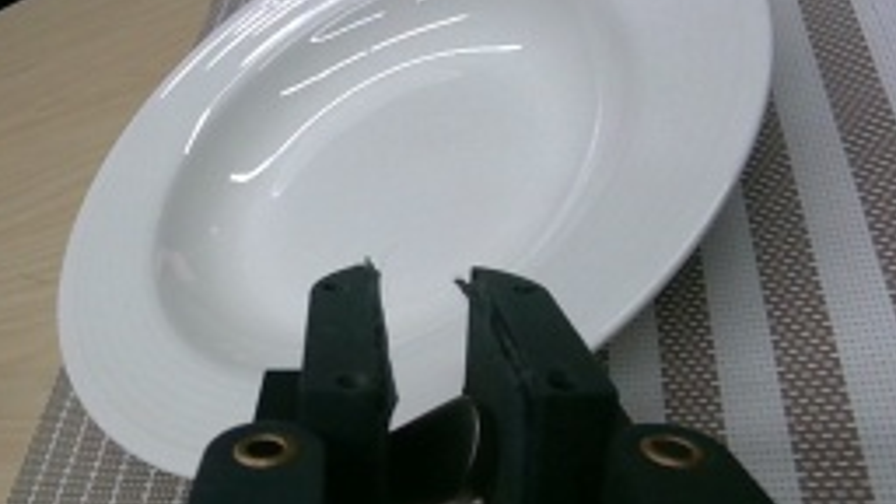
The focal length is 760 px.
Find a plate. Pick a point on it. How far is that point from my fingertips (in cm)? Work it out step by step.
Where the fingertips would meet: pixel (415, 323), depth ≈ 11.2 cm
Plate: pixel (474, 99), depth ≈ 24.1 cm
Forward = object depth - fingertip depth = 24.1 - 11.2 = 12.9 cm
Right of the fingertips ≈ 2.9 cm
Down from the fingertips ≈ -6.3 cm
Total distance = sqrt(forward^2 + right^2 + down^2) = sqrt(12.9^2 + 2.9^2 + (-6.3)^2) = 14.6 cm
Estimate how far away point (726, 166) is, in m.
0.147
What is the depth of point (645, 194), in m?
0.159
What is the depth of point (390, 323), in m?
0.208
